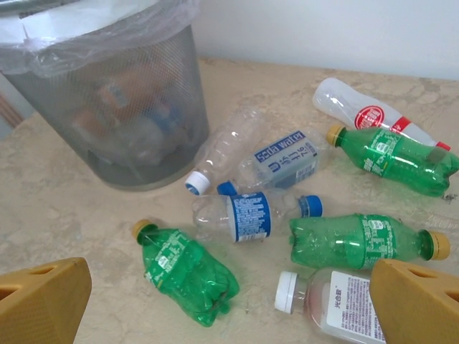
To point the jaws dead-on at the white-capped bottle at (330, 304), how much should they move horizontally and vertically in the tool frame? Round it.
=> The sideways and vertical offset from the gripper's axis to the white-capped bottle at (330, 304) is 0.09 m to the right and 0.16 m down.
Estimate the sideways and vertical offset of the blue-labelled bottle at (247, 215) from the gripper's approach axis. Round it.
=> Go 0.02 m to the right and 0.12 m down.
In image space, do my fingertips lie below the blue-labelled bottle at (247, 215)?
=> Yes.
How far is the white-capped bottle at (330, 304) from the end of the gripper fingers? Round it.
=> 0.22 m from the fingertips.
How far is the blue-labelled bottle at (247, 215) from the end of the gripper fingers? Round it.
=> 0.23 m from the fingertips.
